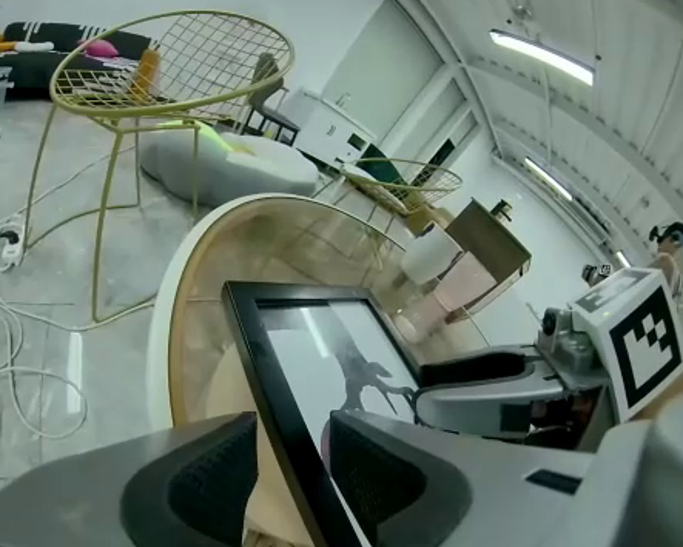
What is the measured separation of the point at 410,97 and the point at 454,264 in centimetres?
409.7

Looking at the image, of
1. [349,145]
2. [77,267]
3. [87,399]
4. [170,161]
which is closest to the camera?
[87,399]

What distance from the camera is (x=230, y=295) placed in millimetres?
124

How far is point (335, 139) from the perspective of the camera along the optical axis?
264.1cm

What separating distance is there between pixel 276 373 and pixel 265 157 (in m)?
1.411

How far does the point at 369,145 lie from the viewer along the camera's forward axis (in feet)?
10.073

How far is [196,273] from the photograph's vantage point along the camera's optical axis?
0.446 ft

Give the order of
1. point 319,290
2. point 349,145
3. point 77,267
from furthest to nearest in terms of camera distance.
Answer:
point 349,145, point 77,267, point 319,290

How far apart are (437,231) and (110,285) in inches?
29.47

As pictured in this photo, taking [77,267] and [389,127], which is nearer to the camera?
[77,267]

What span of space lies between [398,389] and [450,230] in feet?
4.696

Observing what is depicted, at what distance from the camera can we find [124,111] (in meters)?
0.218

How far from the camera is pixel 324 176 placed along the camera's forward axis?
282.1 cm

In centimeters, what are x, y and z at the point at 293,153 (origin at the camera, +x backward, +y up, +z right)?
(-133.0, 73.5, -26.3)

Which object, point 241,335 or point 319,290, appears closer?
point 241,335

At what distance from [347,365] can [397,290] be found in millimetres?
295

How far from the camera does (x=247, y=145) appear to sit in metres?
1.257

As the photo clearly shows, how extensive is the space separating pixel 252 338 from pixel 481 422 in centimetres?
13.8

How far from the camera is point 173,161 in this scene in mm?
715

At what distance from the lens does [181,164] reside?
2.364 feet

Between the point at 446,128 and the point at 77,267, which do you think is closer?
the point at 77,267

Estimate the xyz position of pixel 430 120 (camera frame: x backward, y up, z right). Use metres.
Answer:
(-3.832, 2.686, 1.660)

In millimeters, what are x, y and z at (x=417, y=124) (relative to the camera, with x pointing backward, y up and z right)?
(-3727, 2532, 1358)
